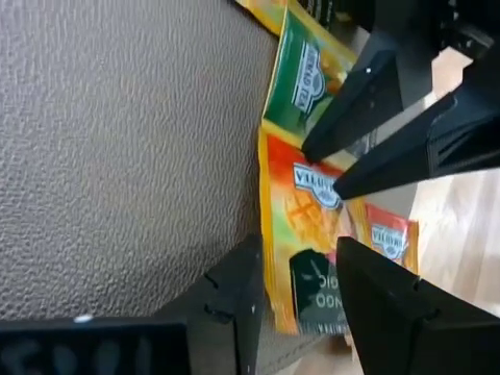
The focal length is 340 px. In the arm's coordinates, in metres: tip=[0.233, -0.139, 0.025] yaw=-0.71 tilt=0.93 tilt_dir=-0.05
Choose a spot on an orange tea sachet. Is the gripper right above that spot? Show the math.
Orange tea sachet: pixel (301, 225)
Where the gripper would land: (271, 249)
Gap right in the image ~ 0.016 m
Gap up in the image ~ 0.009 m
Image right, in the arm's axes = (cos(yaw), sin(yaw)) = (cos(-0.71), sin(-0.71)) = (0.758, -0.652)
Image up, in the arm's axes = (-sin(yaw), cos(yaw)) = (0.652, 0.758)
Move = gap right * image right + gap up * image up = 0.016 * (0.758, -0.652) + 0.009 * (0.652, 0.758) = (0.018, -0.004) m
Target = tip + move = (0.233, -0.139) + (0.018, -0.004) = (0.251, -0.143) m
Length of the move = sqrt(0.018**2 + (-0.004)**2) = 0.018 m
Lined up (within 0.02 m)? 0.018 < 0.02, so yes
